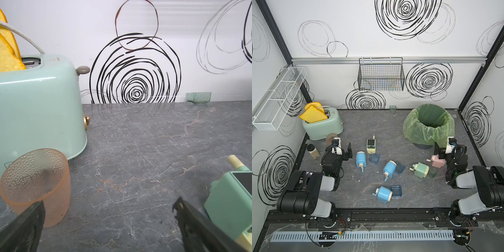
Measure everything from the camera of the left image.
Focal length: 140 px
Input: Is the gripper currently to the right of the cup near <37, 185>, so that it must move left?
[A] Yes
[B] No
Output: [A]
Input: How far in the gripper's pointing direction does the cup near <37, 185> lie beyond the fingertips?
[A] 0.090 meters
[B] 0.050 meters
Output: [A]
